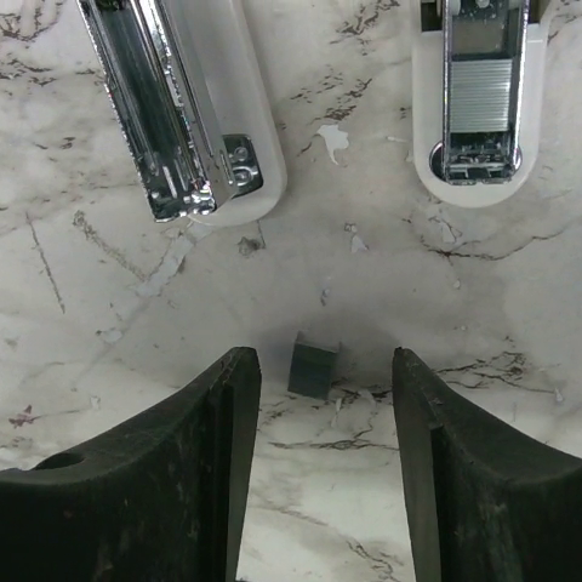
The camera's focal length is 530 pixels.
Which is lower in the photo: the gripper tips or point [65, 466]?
Point [65, 466]
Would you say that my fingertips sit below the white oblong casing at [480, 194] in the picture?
Yes
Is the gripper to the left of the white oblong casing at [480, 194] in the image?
Yes
